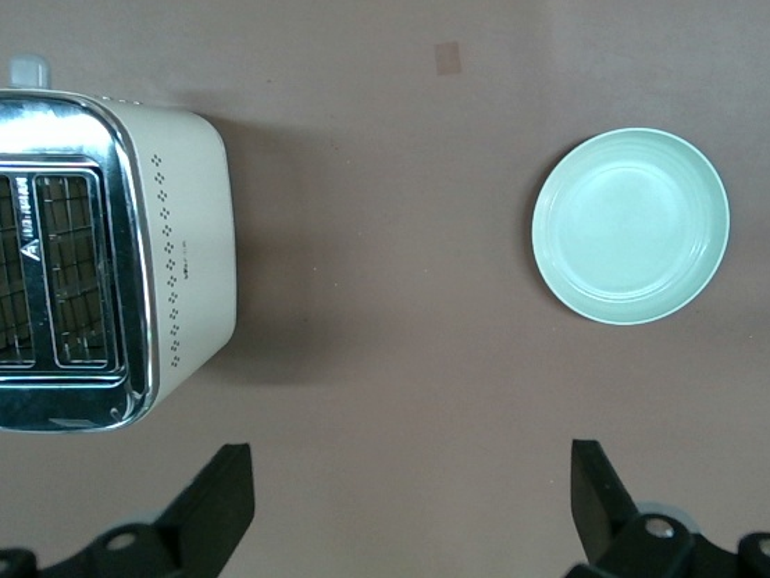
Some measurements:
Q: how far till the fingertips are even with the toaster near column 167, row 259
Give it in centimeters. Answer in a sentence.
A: To be level with the toaster, the gripper must still advance 24.4 cm.
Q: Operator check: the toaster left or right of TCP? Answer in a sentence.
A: From the hand's current position, the toaster is to the left.
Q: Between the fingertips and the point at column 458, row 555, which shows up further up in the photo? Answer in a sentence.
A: In the photo, the fingertips appear further up.
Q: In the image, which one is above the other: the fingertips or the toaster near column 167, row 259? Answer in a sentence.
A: The toaster near column 167, row 259 appears above the fingertips in the image.
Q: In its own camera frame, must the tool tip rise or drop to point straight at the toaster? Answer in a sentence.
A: In the wrist camera frame, the gripper points at the toaster by going up.
